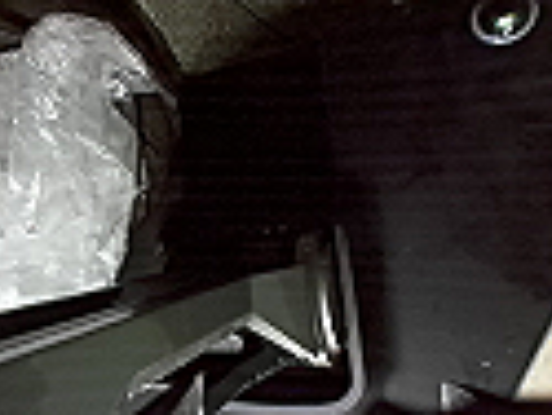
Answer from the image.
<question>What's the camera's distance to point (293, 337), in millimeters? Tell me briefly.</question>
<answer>The range from the camera to point (293, 337) is 327 millimeters.</answer>
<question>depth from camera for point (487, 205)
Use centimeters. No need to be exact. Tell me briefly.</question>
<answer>The z-distance from the camera to point (487, 205) is 38 centimeters.</answer>
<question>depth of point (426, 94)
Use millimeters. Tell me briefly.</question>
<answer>The estimated depth of point (426, 94) from the camera is 402 millimeters.</answer>
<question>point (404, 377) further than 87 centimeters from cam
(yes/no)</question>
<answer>no</answer>
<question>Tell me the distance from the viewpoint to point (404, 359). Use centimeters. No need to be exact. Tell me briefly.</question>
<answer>The distance from the camera to point (404, 359) is 39 centimeters.</answer>
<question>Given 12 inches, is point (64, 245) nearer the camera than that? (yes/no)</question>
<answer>yes</answer>
